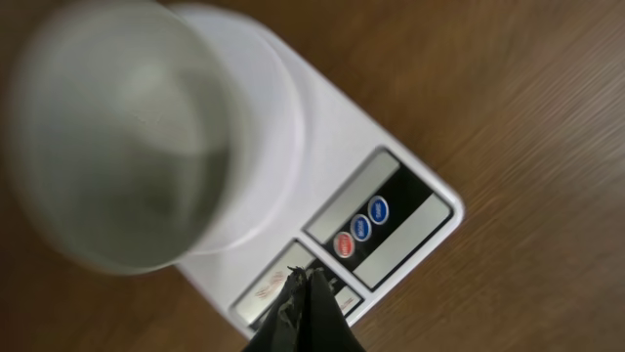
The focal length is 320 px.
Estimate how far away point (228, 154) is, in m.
0.174
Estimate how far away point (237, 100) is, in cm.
16.9
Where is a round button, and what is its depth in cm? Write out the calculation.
Pixel: (361, 227)
Edges: (361, 214), (361, 241)
Size in the image = 241 - 214 = 27 px
True size ≈ 1.6 cm
Depth = focal length * true size / size in the image = 320 * 1.6 / 27 = 19.0 cm
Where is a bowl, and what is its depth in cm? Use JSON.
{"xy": [118, 128], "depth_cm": 18.8}
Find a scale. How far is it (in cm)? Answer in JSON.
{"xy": [294, 147], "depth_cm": 17.1}
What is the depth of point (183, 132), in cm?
18.0
